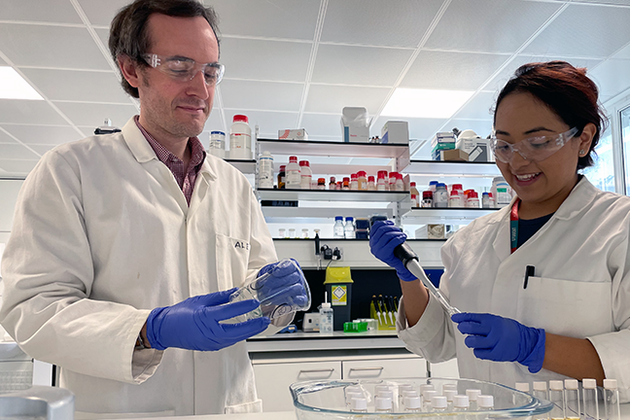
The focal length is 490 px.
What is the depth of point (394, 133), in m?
3.408
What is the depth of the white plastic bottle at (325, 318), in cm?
283.6
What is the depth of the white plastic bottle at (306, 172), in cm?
318.9
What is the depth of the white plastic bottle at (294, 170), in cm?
314.5
